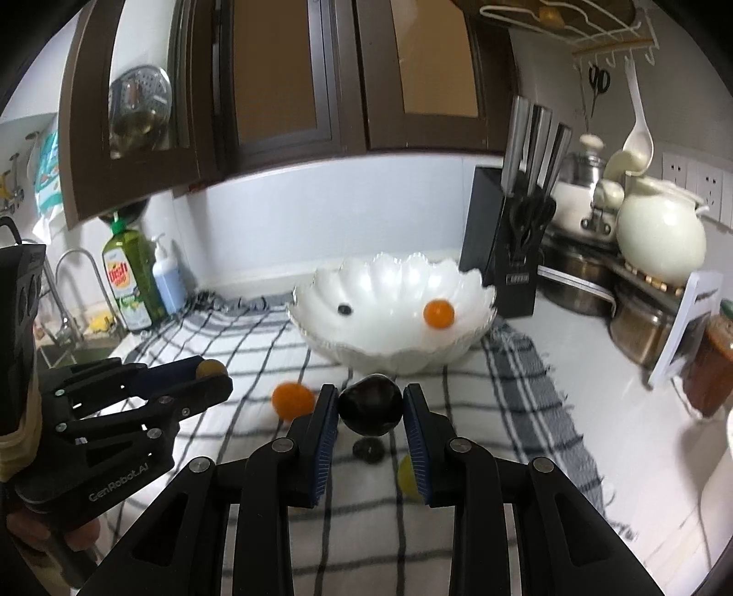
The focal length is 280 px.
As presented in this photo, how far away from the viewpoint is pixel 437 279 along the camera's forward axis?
1.520 feet

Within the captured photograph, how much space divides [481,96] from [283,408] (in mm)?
693

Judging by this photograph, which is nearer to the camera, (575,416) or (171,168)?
(575,416)

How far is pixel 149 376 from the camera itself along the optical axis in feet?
0.422

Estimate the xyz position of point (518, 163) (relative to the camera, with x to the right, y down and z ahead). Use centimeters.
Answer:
(18.3, -18.7, 27.7)

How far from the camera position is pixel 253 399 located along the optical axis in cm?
31.2

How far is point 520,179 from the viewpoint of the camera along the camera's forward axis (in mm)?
300

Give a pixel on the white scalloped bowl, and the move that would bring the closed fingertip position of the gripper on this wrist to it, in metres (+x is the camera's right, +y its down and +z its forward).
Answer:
(367, 284), offset (-0.007, -0.090, 0.363)

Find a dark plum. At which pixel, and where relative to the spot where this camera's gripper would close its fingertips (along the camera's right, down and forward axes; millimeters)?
(371, 404), offset (-1, 0, -15)

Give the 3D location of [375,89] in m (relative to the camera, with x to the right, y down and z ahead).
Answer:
(0.009, -0.454, 0.435)

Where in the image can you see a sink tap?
(68,324)

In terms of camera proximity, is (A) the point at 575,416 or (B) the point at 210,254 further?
(B) the point at 210,254

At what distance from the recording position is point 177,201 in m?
0.452

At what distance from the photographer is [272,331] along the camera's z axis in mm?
443

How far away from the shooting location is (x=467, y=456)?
0.237 feet

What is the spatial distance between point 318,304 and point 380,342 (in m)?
0.119

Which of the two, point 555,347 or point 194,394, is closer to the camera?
point 194,394

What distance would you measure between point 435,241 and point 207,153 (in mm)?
503

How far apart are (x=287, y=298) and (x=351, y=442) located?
1.132 feet

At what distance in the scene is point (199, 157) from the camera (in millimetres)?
406
